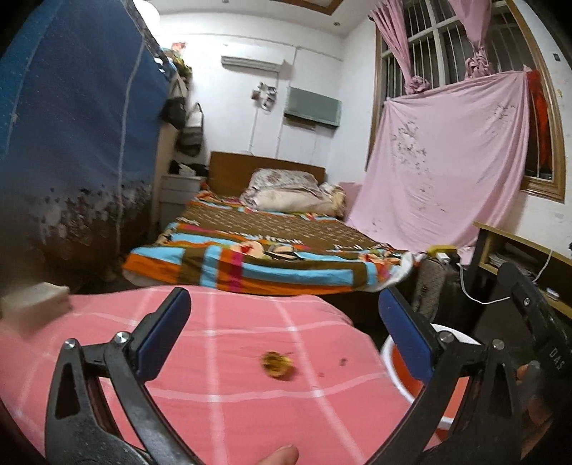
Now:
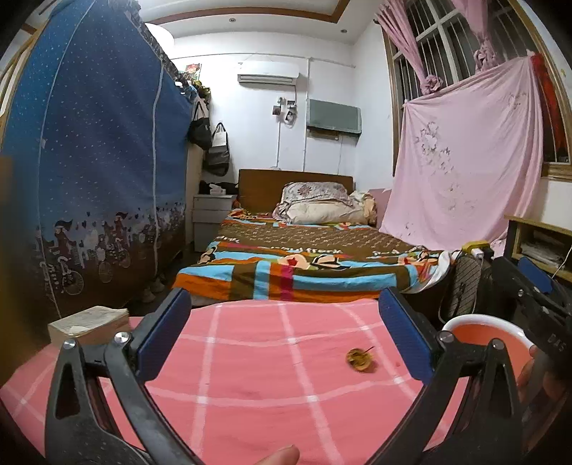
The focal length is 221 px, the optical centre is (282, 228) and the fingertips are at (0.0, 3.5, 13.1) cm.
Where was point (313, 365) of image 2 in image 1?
[226, 363]
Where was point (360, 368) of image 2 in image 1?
[274, 374]
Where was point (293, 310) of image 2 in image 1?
[222, 300]
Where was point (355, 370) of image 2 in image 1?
[269, 375]
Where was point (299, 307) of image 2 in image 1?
[230, 298]
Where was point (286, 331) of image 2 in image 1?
[208, 322]
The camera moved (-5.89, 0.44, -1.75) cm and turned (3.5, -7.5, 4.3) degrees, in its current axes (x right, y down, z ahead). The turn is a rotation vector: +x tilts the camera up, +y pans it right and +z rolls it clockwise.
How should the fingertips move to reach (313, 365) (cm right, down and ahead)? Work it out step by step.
In image 1: (226, 363)
Lens distortion: too large to triangulate
Estimated depth ≈ 21.3 cm
Right of the camera ≈ 3.6 cm
Down from the camera ≈ 15.6 cm
Offset = (right, down, depth) - fingertips = (3.6, 15.6, 21.3) - (0.0, 3.5, 13.1) = (3.6, 12.1, 8.2) cm
Between the fingers? no
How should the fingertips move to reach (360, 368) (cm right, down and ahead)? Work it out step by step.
In image 1: (274, 374)
Lens distortion: too large to triangulate
Estimated depth ≈ 19.7 cm
Right of the camera ≈ 8.7 cm
Down from the camera ≈ 15.5 cm
Offset = (right, down, depth) - fingertips = (8.7, 15.5, 19.7) - (0.0, 3.5, 13.1) = (8.7, 12.0, 6.6) cm
Between the fingers? no
